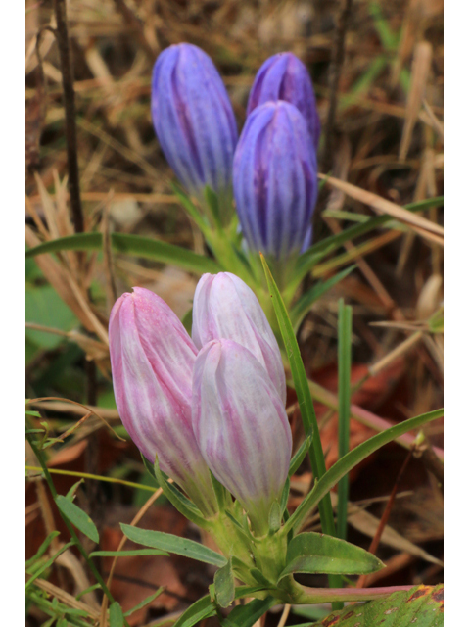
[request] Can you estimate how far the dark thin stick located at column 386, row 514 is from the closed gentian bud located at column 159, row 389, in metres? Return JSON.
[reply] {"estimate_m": 0.069}
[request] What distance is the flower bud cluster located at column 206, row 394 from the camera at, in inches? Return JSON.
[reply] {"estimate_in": 5.6}
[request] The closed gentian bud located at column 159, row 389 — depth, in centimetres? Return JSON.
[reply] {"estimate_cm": 14.7}
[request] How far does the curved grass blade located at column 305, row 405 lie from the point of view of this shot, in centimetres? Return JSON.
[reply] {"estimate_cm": 16.6}
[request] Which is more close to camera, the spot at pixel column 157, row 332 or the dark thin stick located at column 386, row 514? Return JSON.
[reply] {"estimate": "spot at pixel column 157, row 332"}
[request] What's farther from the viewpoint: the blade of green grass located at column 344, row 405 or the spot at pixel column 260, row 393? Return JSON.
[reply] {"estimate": "blade of green grass located at column 344, row 405"}
